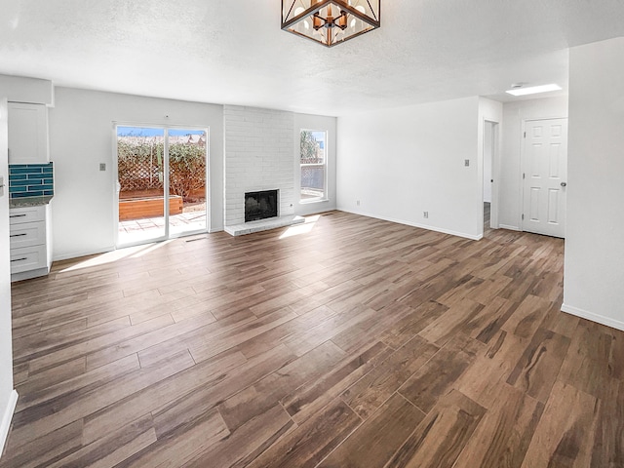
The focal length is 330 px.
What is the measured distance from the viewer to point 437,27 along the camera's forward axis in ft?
8.65

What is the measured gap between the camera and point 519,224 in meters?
6.43

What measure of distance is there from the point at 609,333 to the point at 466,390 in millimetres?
1692

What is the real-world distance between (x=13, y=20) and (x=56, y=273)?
116 inches

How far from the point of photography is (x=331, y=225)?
275 inches

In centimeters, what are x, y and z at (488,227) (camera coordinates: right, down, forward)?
(368, -13, 677)

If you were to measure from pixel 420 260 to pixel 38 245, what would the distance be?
5.06 meters

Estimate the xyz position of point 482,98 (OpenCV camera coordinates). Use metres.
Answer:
(2.93, -2.32, 5.60)

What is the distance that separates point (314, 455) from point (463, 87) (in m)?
5.11

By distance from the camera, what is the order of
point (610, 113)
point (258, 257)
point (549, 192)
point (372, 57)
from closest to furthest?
point (610, 113), point (372, 57), point (258, 257), point (549, 192)

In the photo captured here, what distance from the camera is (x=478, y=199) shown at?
5734 mm

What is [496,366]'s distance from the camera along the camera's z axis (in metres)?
2.31

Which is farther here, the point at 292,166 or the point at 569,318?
the point at 292,166

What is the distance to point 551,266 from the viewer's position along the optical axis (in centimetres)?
442

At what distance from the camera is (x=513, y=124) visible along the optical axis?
6.22 meters

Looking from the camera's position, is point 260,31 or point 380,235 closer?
point 260,31

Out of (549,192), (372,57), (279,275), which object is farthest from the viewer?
(549,192)

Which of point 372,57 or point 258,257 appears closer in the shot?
point 372,57

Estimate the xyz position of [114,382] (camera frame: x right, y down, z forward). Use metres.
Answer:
(-1.30, 0.98, 2.14)

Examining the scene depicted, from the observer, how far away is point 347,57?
339 centimetres

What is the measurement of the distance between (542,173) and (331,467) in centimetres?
649

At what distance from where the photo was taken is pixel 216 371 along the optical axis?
2.25 metres

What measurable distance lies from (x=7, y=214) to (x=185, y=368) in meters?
1.43
